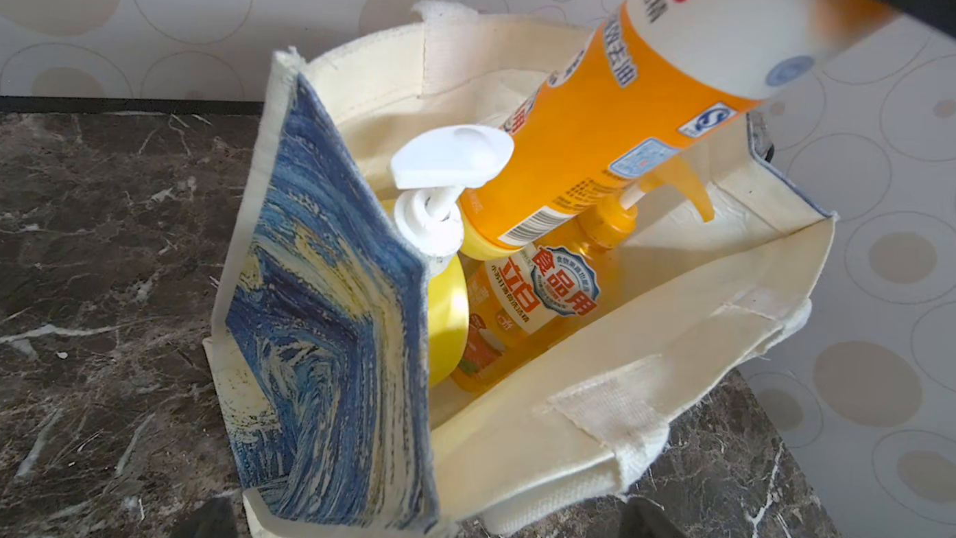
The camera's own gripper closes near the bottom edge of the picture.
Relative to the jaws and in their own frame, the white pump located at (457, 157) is 11 millimetres right, 45 millimetres up and 100 millimetres forward.
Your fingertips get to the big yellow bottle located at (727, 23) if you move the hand 84 millimetres right, 85 millimetres up and 81 millimetres forward.
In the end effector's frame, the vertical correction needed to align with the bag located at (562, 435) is 34 millimetres down.
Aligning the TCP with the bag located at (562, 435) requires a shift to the right.
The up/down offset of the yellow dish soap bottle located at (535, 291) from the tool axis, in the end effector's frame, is 82 millimetres down.
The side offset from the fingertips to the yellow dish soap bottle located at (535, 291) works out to 79 millimetres right.
